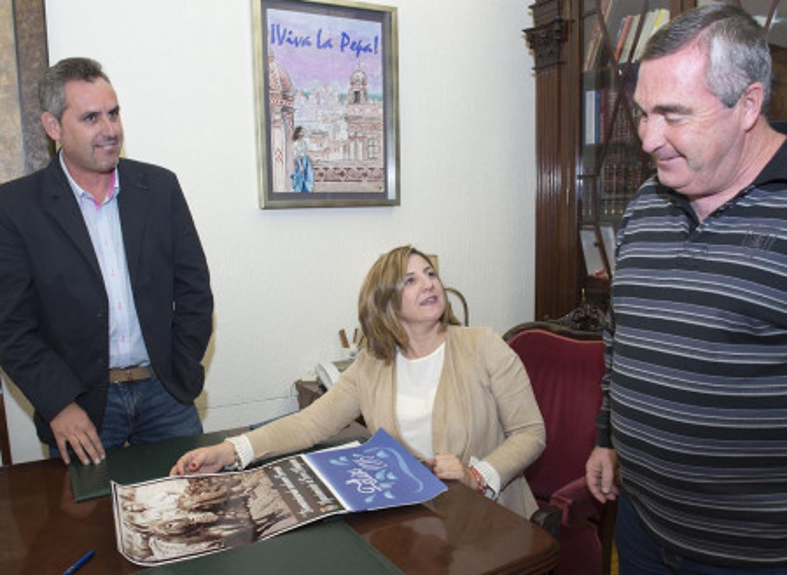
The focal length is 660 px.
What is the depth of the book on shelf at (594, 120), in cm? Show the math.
Edge pixels: (594, 90), (593, 144)
Real size ≈ 25.0 cm
Apparent size = √((594 - 593)² + (144 - 90)²) = 54 px
Distance from the camera = focal length × real size / apparent size = 660 × 25.0 / 54 = 305.6 cm
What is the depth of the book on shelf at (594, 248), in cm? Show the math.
Edge pixels: (592, 225), (592, 275)
Real size ≈ 23.4 cm
Apparent size = 275 - 225 = 50 px
Distance from the camera = focal length × real size / apparent size = 660 × 23.4 / 50 = 308.9 cm
